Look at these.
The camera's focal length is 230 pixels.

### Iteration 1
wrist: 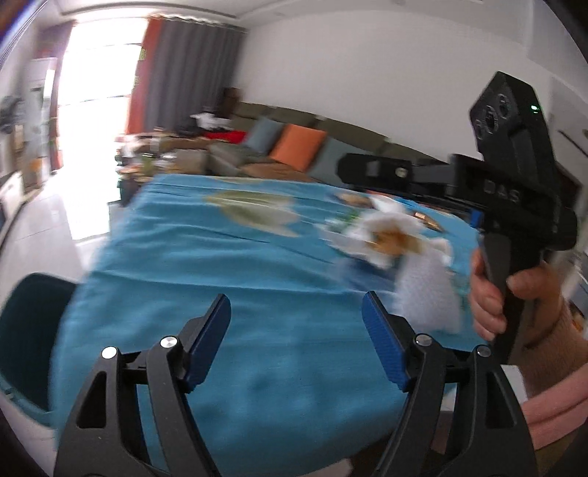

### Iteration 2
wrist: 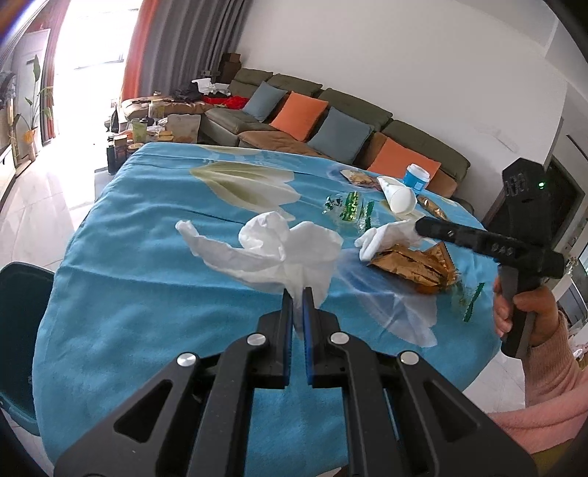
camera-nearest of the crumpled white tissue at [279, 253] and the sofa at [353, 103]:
The crumpled white tissue
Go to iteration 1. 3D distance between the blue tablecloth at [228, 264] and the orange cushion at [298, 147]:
1.8 m
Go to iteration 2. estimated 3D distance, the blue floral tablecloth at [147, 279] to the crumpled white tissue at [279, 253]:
0.1 m
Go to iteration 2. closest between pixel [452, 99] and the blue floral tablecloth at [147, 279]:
The blue floral tablecloth at [147, 279]
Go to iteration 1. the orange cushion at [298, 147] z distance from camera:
1.9 m
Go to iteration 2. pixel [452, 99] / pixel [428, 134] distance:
0.4 m
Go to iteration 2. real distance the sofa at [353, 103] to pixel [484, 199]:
1.3 m
